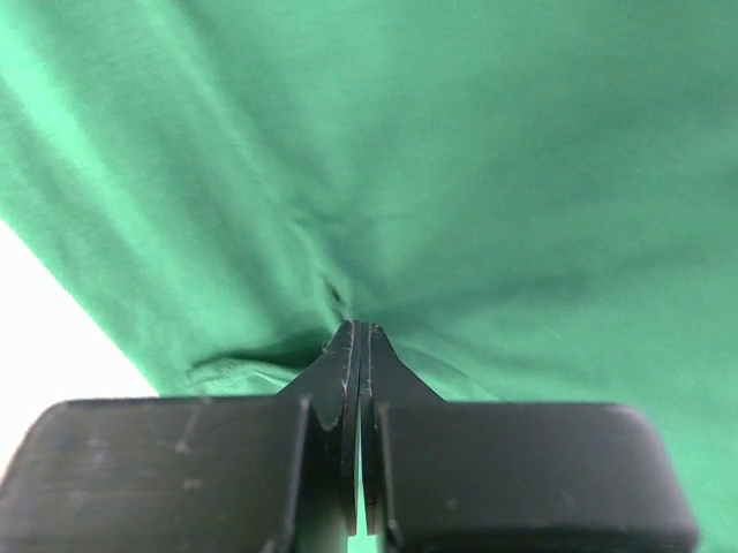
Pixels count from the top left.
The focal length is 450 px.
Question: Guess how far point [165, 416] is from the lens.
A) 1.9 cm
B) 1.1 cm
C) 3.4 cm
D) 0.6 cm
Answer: C

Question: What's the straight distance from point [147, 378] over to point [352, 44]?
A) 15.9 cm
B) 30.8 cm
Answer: A

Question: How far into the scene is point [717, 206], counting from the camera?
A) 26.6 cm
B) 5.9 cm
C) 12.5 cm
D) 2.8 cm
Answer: C

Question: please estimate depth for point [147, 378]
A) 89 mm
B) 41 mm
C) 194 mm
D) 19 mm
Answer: C

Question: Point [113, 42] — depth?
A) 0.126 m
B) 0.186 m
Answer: A

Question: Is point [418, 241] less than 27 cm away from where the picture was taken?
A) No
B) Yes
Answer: B

